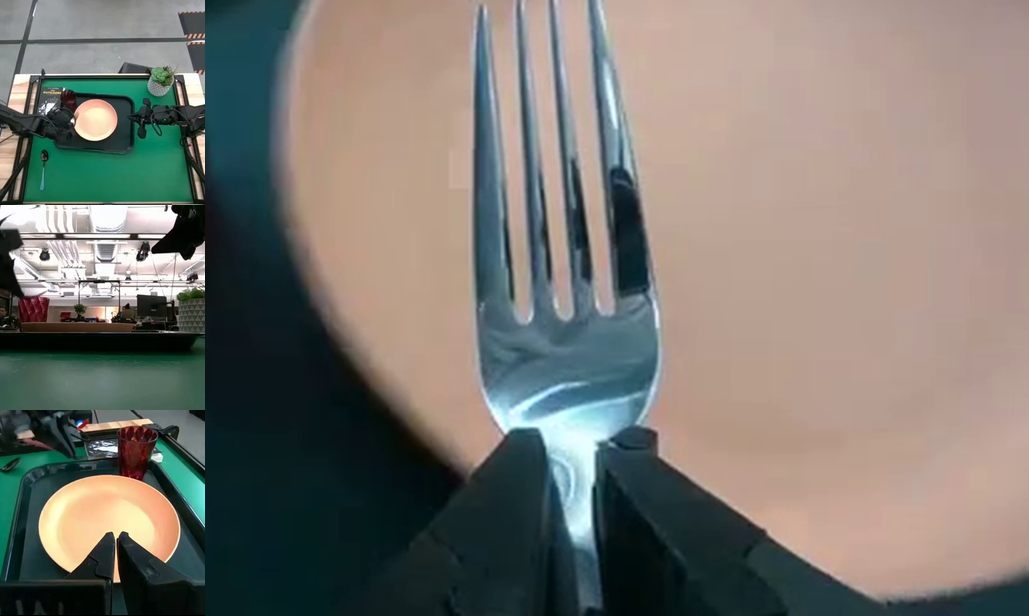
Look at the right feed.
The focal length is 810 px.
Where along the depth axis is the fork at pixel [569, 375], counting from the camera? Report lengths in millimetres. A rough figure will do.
I'd say 111 millimeters.
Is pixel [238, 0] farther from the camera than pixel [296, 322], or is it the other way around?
It's pixel [238, 0].
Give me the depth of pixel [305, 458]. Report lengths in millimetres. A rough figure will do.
Looks like 211 millimeters.
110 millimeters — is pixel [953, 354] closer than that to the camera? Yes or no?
No
